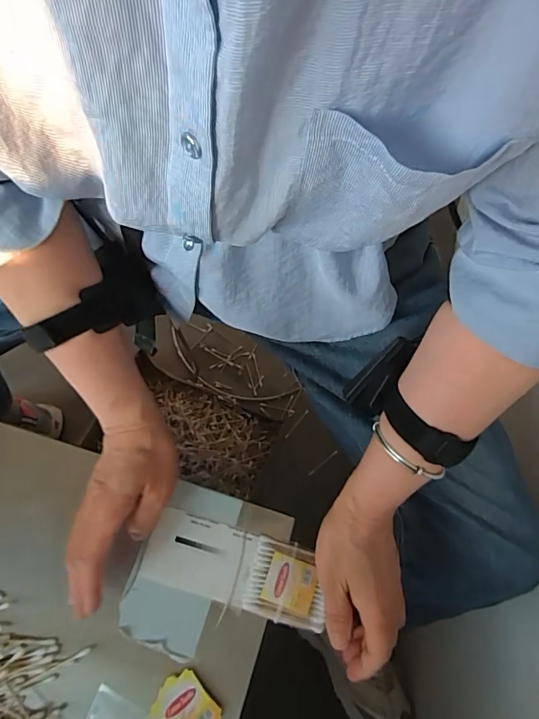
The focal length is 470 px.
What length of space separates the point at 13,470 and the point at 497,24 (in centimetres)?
49.1

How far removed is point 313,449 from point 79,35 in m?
0.812

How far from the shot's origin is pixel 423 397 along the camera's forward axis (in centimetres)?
33.2

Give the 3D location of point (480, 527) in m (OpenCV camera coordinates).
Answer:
(0.192, 0.153, 0.425)

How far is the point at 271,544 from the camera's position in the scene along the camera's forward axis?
0.425 meters

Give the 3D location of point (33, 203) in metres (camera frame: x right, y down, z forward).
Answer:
(-0.157, -0.104, 0.311)

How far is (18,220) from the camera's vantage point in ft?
1.011

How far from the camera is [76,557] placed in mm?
355

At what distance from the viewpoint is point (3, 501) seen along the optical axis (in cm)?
44.1

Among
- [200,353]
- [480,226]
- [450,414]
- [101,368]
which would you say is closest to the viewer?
[480,226]

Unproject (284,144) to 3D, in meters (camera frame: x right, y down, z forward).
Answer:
(0.007, -0.095, 0.203)

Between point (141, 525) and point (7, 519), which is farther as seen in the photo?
point (7, 519)

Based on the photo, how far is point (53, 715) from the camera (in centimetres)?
38.6

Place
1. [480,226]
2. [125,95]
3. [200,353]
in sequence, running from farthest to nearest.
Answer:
1. [200,353]
2. [480,226]
3. [125,95]

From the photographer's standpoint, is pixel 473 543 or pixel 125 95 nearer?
pixel 125 95

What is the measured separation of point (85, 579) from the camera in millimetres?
348

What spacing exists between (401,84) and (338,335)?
0.263 m

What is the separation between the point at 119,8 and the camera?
0.522 ft

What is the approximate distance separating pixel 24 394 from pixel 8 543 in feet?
1.638

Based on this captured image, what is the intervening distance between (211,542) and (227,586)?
0.130ft

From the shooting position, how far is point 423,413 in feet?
1.085

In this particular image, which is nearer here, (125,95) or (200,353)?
(125,95)

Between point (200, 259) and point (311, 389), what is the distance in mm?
194
